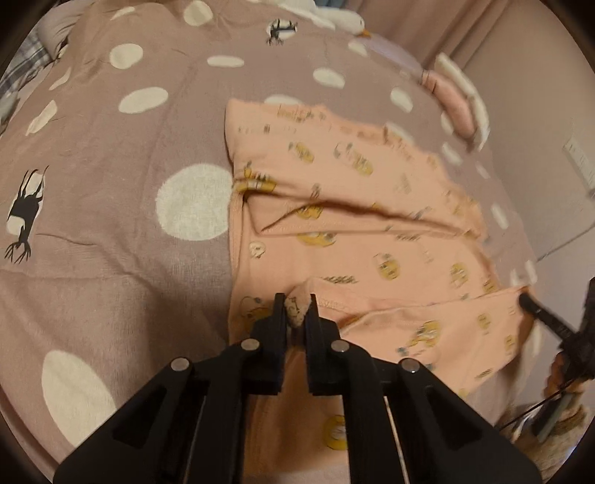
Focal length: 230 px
Q1. Can you measure point (416,326) to point (112,150) (centimetres)?
A1. 30.9

Q2. Assess if point (411,266) is at a larger distance from the camera than point (111,321). Answer yes or no.
A2. yes

Q3. Find the distance between point (416,326) and the camera. I need it in centimetres.
A3. 15.7

Q4. Say which is nearer to the lens: point (244,247) or point (266,99).
A4. point (244,247)

